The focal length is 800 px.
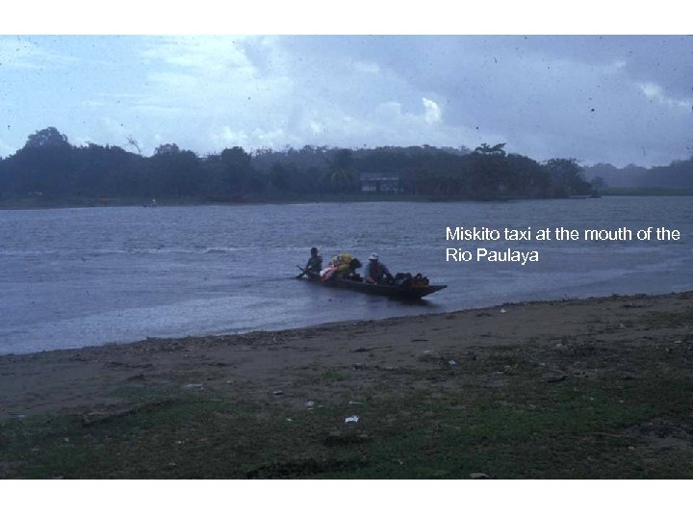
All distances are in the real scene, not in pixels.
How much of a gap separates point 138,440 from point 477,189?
30.1m

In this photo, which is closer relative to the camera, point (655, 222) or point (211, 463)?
point (211, 463)

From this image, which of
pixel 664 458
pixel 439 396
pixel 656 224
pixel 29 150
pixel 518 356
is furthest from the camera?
pixel 656 224

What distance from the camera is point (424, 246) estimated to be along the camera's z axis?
36.4m

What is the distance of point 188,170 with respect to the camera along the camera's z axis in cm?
5378

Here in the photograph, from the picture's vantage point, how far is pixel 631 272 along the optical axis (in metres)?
26.0

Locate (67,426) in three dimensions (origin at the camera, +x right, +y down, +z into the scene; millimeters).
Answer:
(-2383, 1420, 6836)

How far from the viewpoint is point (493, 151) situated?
81.8ft

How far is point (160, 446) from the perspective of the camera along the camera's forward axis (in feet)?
20.6

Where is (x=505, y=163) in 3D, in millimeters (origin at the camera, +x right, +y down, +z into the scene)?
(5803, -3524, 29125)

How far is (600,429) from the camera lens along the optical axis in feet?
20.9

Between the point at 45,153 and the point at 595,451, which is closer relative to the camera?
the point at 595,451

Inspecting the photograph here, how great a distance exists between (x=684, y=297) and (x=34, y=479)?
45.5ft

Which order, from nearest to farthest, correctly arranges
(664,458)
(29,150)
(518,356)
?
(664,458), (518,356), (29,150)

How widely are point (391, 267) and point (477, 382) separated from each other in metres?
20.5

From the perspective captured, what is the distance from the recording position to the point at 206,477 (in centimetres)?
564

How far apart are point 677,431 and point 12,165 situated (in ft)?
118

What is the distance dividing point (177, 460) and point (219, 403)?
1541 mm

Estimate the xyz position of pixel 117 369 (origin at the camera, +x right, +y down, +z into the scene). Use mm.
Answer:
(-2810, 1343, 9828)

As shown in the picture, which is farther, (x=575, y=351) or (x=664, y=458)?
(x=575, y=351)

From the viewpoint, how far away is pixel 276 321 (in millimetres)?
17047

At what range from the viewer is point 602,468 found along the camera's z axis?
18.5ft

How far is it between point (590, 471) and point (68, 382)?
5936 mm
